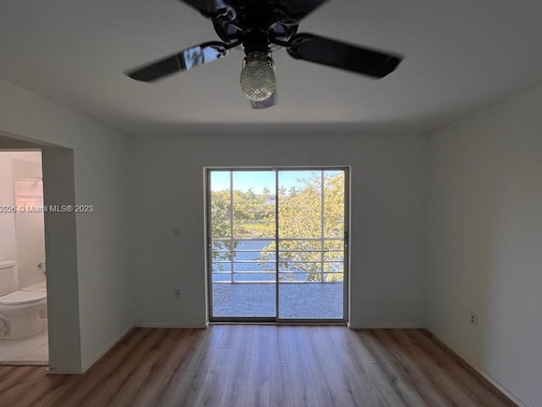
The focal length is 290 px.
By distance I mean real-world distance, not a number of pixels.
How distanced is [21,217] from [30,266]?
0.65 m

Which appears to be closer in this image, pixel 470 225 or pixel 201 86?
pixel 201 86

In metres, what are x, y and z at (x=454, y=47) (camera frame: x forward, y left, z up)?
(1.42, -0.90, 0.76)

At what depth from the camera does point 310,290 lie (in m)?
4.37

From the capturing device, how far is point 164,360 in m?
2.66

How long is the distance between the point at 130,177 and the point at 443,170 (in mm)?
3489

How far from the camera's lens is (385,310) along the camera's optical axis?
3.34 meters

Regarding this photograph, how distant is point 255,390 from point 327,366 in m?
0.71

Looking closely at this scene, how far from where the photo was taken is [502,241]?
2.23 metres

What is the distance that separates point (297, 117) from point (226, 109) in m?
0.66

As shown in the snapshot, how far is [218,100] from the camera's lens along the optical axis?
7.10ft

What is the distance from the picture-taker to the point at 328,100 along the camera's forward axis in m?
2.19

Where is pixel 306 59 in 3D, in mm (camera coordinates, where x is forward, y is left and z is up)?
(1160, -144, 576)

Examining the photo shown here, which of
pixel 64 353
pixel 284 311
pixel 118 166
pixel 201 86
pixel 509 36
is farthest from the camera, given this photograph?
pixel 284 311

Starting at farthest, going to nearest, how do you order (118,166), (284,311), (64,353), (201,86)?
(284,311) > (118,166) > (64,353) > (201,86)

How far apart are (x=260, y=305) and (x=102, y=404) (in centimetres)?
220

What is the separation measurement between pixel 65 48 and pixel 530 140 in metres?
2.87

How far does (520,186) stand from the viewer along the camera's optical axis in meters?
2.07

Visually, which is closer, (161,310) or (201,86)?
(201,86)

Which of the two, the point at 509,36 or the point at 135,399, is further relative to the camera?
the point at 135,399

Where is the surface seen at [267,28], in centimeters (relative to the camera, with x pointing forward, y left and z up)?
(100, 1, 60)

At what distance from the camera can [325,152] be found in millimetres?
3342

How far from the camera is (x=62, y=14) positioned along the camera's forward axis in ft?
3.78
